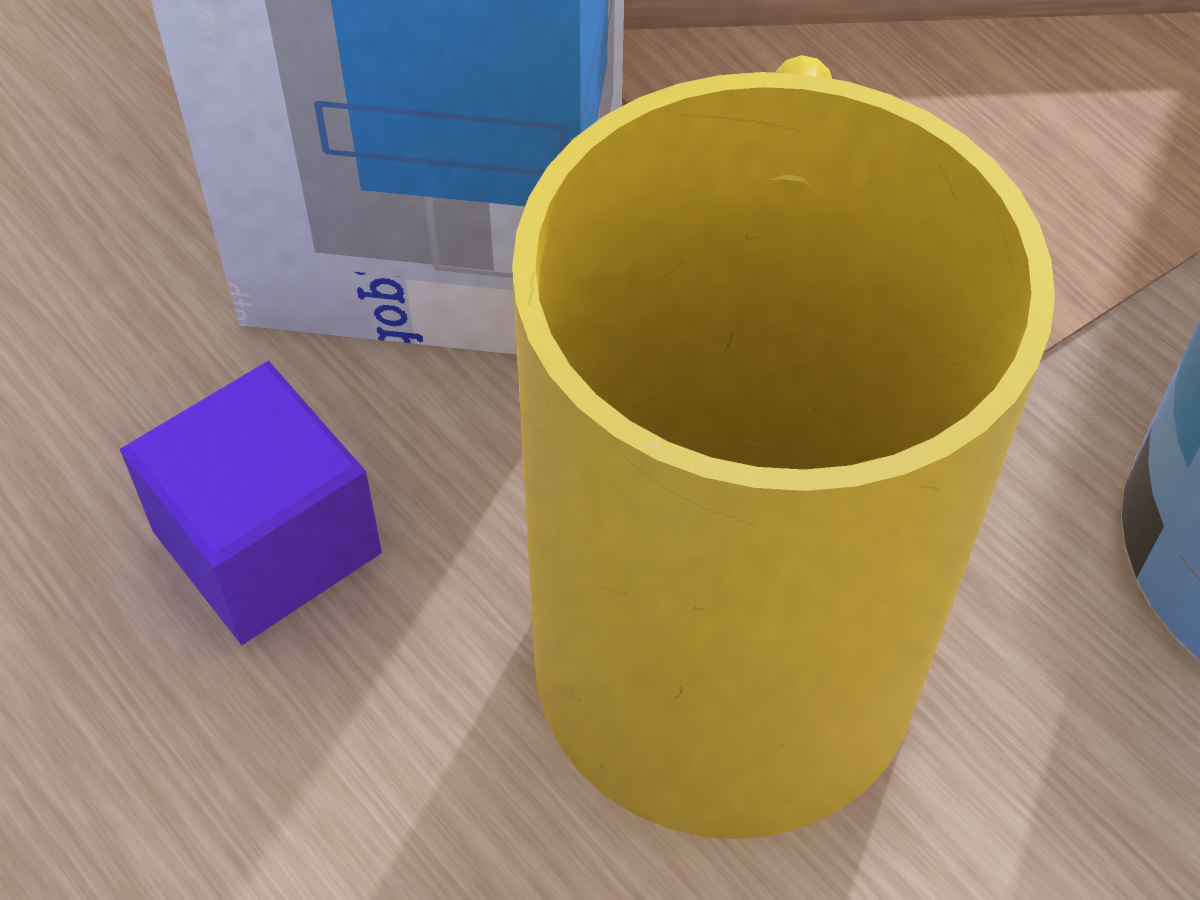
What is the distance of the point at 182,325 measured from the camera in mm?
359

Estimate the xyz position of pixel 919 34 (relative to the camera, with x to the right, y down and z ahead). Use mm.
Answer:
(75, -98, 407)

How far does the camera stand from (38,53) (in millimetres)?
403

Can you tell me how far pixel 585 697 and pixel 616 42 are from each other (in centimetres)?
14.5

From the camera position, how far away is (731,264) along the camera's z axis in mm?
274

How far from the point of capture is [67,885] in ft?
0.957

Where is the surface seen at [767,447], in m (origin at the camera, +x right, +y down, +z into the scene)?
(0.031, 0.000, 0.315)

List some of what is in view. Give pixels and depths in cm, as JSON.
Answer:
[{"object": "cube", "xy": [255, 500], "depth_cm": 29.8}]

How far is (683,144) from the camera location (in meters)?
0.249

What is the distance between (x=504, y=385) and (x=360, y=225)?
0.046 m

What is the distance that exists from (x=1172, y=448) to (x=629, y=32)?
0.172 metres

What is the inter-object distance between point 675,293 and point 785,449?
0.164ft

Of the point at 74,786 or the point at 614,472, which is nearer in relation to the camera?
the point at 614,472

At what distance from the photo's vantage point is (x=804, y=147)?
9.90 inches

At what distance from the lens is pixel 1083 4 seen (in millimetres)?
408

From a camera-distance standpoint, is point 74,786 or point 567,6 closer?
point 567,6

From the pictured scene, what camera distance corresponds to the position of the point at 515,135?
0.301m

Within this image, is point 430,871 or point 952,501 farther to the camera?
point 430,871
